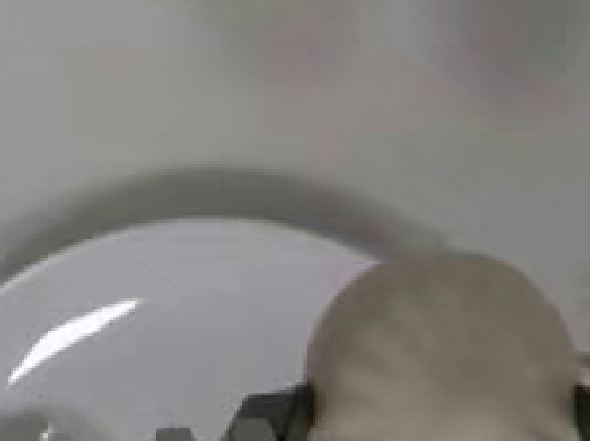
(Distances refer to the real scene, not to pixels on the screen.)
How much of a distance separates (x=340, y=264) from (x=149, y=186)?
10.0cm

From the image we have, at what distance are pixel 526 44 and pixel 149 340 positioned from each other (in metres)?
0.243

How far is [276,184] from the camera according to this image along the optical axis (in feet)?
1.453

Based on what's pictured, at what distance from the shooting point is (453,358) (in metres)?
0.223

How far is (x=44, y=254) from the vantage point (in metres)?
0.434

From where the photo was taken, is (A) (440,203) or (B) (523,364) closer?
(B) (523,364)

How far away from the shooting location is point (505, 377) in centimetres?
22.1

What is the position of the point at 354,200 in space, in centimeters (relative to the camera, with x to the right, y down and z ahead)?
(3.1, -1.0, 44.6)

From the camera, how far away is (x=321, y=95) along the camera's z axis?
17.56 inches

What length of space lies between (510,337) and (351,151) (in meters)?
0.233

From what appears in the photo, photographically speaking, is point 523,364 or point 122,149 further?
point 122,149

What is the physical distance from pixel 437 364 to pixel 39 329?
0.246 meters

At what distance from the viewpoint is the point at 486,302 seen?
8.95 inches

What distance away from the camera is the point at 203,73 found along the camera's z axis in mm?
441

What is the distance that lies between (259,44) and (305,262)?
0.111 metres

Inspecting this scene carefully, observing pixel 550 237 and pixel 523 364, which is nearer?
pixel 523 364

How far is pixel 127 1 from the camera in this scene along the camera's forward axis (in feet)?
1.442

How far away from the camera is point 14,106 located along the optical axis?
435 mm

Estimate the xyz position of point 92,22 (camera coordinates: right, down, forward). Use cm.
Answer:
(-9.6, -9.6, 43.8)

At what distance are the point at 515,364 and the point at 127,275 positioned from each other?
239 millimetres

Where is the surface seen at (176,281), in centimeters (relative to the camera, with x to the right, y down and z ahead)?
(-5.4, 2.8, 42.5)
